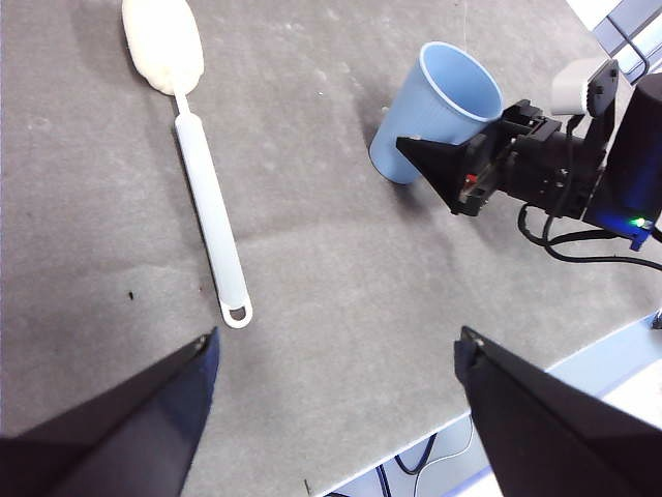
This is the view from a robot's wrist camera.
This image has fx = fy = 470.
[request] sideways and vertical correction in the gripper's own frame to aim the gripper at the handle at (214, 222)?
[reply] 8.6 cm left and 2.5 cm down.
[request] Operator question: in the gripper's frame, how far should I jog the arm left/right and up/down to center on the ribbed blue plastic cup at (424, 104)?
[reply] 6.6 cm right and 4.9 cm up.
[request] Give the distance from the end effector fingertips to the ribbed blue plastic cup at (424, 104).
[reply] Approx. 27.7 cm.
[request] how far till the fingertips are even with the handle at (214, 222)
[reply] Approx. 19.9 cm.
